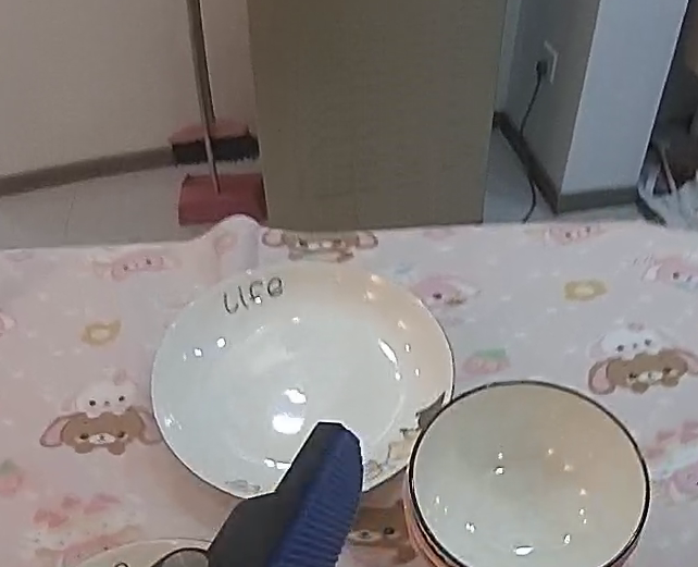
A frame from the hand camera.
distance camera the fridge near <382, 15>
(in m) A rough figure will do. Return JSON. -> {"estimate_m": 1.2}
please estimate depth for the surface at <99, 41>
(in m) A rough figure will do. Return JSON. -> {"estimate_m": 1.6}
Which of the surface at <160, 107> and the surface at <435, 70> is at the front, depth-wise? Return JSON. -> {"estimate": "surface at <435, 70>"}
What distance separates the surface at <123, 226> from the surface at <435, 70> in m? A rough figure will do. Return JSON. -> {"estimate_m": 0.9}
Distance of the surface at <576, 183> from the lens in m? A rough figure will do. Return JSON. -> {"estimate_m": 1.7}
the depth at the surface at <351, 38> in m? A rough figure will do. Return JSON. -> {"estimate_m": 1.2}
